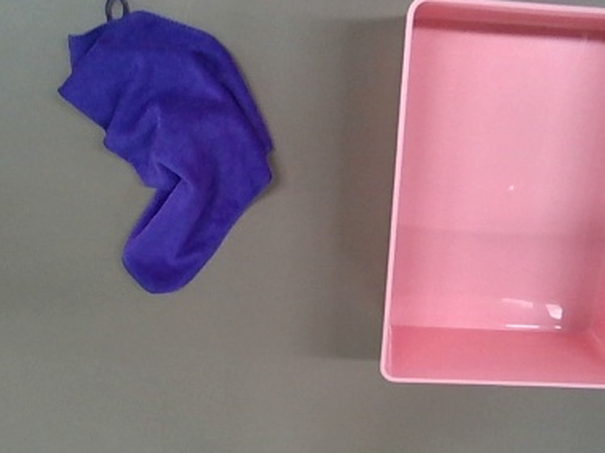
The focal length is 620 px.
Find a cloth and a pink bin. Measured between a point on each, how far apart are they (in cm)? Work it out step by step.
Cloth: pixel (155, 82), depth ~ 54.0 cm
Pink bin: pixel (553, 118), depth ~ 57.1 cm
Offset in the image plane ~ 35.9 cm
Depth offset = 57.1 - 54.0 = 3.1 cm
Straight-line distance = sqrt(offset in the image plane**2 + depth offset**2) = sqrt(35.9**2 + 3.1**2) = 36.0 cm
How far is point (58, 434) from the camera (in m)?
0.686
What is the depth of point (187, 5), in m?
0.532
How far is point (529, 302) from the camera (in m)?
0.640
